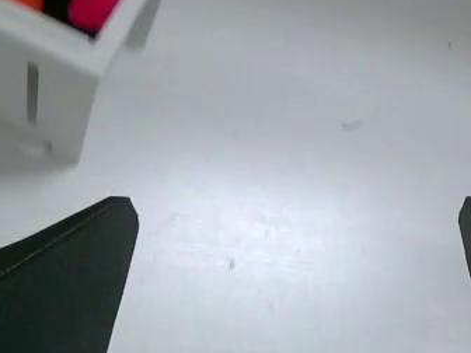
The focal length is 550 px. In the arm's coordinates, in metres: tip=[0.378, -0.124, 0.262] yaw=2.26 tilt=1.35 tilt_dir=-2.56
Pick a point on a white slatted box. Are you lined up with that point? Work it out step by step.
White slatted box: pixel (6, 77)
Where the gripper would land if lowered straight down: (138, 321)
Gap right in the image: about -0.098 m
Gap up in the image: about 0.111 m
Image right, in the arm's axes = (cos(yaw), sin(yaw)) = (cos(2.26), sin(2.26)) = (-0.636, 0.772)
Image up, in the arm's axes = (-sin(yaw), cos(yaw)) = (-0.772, -0.636)
Move = gap right * image right + gap up * image up = -0.098 * (-0.636, 0.772) + 0.111 * (-0.772, -0.636) = (-0.023, -0.146) m
Target = tip + move = (0.378, -0.124) + (-0.023, -0.146) = (0.355, -0.270) m
Length of the move = sqrt((-0.023)^2 + (-0.146)^2) = 0.148 m
Lined up (within 0.02 m)? 0.148 >= 0.02, so no
